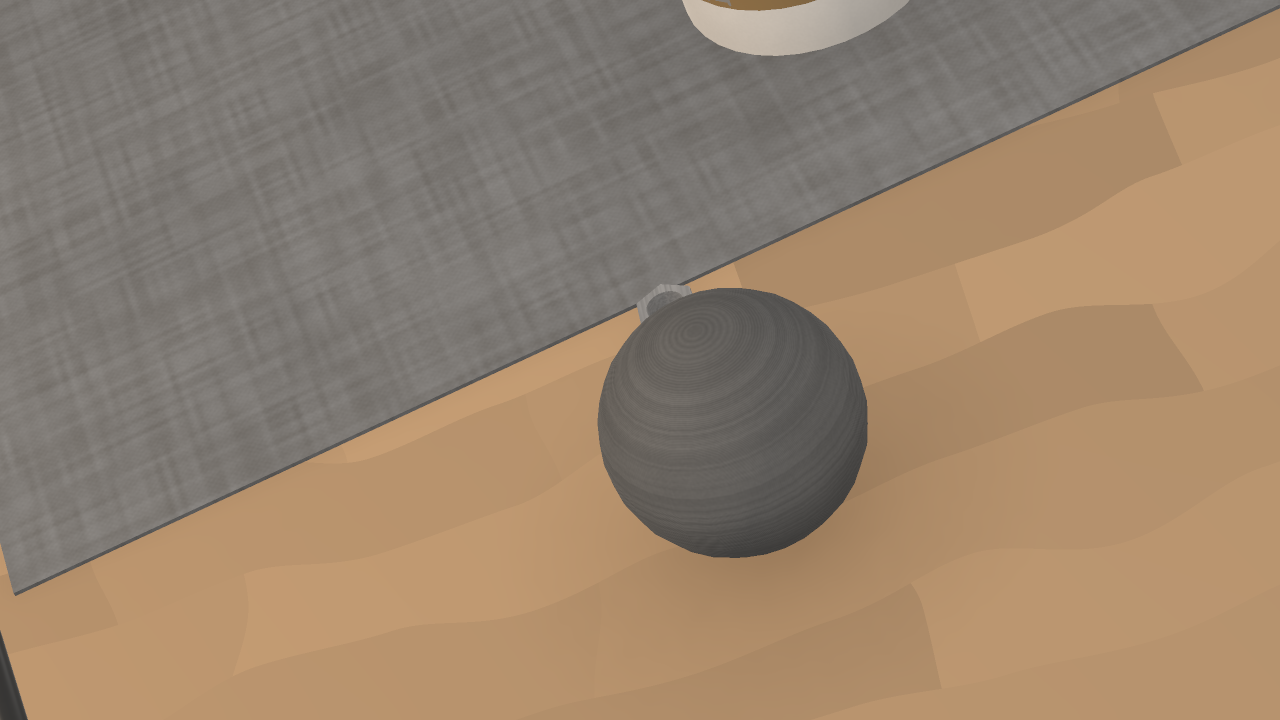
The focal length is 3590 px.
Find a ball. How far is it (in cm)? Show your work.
Position in the image: (732, 422)
Edge pixels: (597, 423), (867, 423)
Apparent size = 867 − 597 = 270 px
Actual size ≈ 5.6 cm
Distance = focal length × actual size / apparent size = 3590 × 5.6 / 270 = 74.5 cm
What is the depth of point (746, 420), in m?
0.72
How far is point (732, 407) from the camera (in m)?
0.72
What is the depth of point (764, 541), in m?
0.74
